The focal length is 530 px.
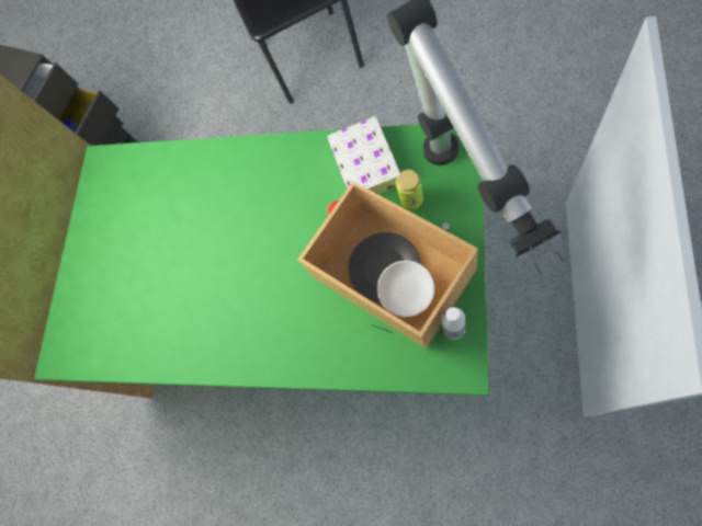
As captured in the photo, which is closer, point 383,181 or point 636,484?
point 383,181

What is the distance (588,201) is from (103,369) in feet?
5.36

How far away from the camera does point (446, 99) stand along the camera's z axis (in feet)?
3.92

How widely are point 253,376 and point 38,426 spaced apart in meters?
1.41

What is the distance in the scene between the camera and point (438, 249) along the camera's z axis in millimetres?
1484

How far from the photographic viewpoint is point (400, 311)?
4.719 ft

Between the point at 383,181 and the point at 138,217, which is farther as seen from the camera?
the point at 138,217

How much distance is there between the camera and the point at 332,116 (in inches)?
98.85

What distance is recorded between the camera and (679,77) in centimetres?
222.9

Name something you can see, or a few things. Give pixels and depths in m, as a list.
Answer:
- box (365, 157): 1.573 m
- jar (409, 190): 1.439 m
- bowl (405, 288): 1.460 m
- plate (377, 261): 1.523 m

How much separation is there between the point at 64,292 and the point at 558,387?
1739mm

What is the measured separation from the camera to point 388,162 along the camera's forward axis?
155.2 centimetres

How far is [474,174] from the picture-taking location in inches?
61.19

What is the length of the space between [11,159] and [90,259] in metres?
0.37

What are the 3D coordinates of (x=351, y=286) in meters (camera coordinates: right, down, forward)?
(0.002, 0.067, 1.519)

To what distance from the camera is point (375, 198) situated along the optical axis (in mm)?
1419

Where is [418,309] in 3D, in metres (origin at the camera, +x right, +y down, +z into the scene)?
(0.181, 0.125, 1.431)

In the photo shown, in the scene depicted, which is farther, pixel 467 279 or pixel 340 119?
pixel 340 119
